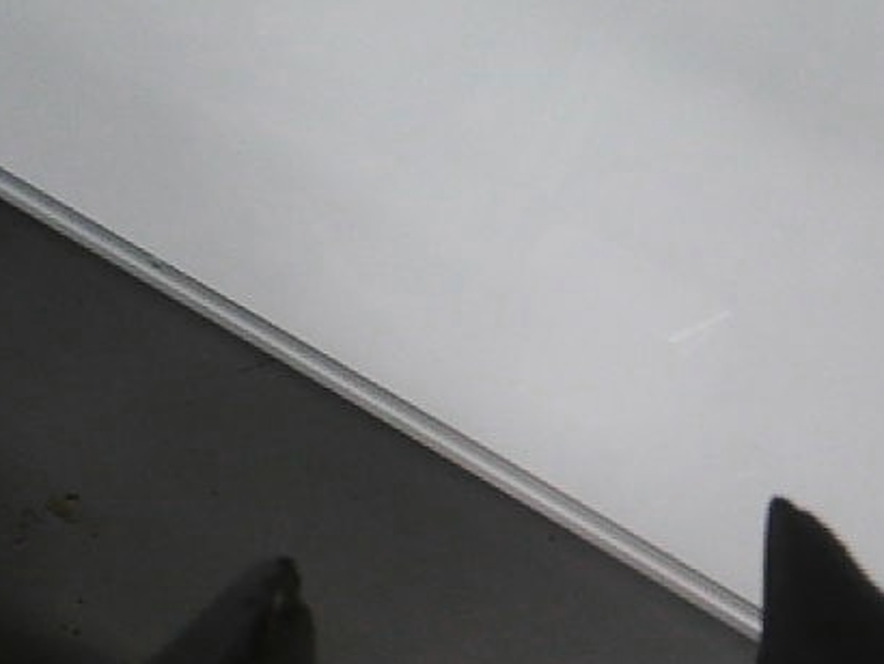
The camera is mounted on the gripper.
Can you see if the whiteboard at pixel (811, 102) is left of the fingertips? No.
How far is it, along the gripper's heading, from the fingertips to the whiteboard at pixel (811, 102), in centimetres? 27.2 centimetres.
